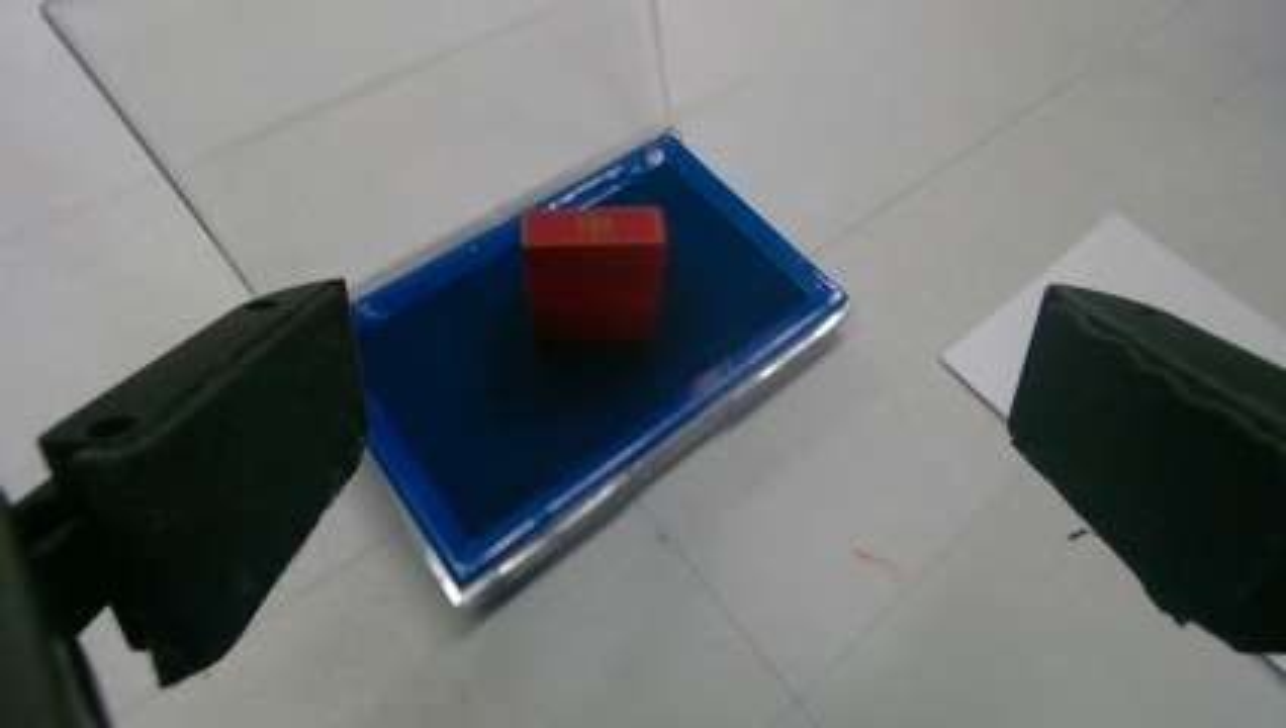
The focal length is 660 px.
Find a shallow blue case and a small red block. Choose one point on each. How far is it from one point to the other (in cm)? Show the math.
Shallow blue case: at (459, 441), depth ~ 16.6 cm
Small red block: at (589, 274), depth ~ 16.0 cm
Difference across the image ~ 5.3 cm
Depth difference = 16.6 - 16.0 = 0.6 cm
Straight-line distance = sqrt(difference across the image**2 + depth difference**2) = sqrt(5.3**2 + 0.6**2) = 5.3 cm
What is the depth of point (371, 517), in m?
0.17
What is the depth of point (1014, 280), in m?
0.22
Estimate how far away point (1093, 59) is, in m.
0.28
